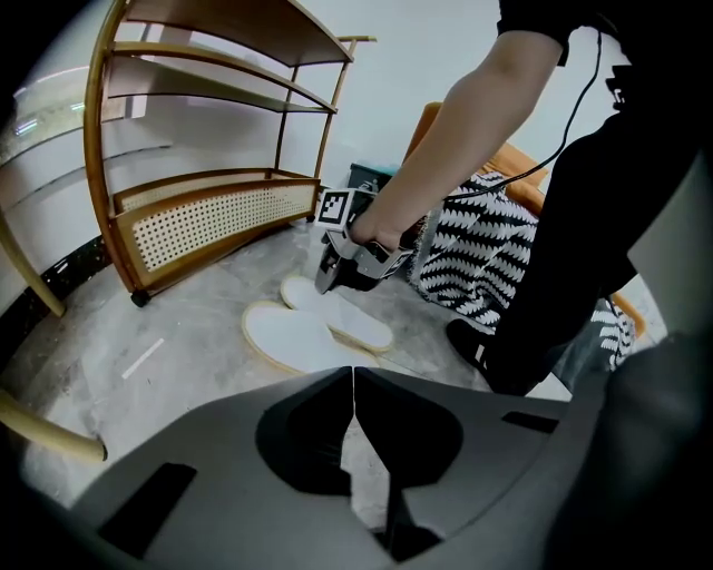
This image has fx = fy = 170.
closest to cam between the spot at pixel (431, 246) and the spot at pixel (243, 294)?
the spot at pixel (243, 294)
closest to cam between the spot at pixel (438, 232) and the spot at pixel (254, 165)?
the spot at pixel (438, 232)
closest to cam between the spot at pixel (345, 193) and the spot at pixel (487, 384)?
the spot at pixel (345, 193)
Can you measure the spot at pixel (243, 294) to the spot at pixel (264, 357)? Roughly is fine.
roughly 160 mm
Please report the distance between the lens and the spot at pixel (264, 357). Roughly is fine.
roughly 248 mm
Between the spot at pixel (431, 246) and the spot at pixel (487, 384), what's the distance? Roughly is fine.
roughly 389 mm
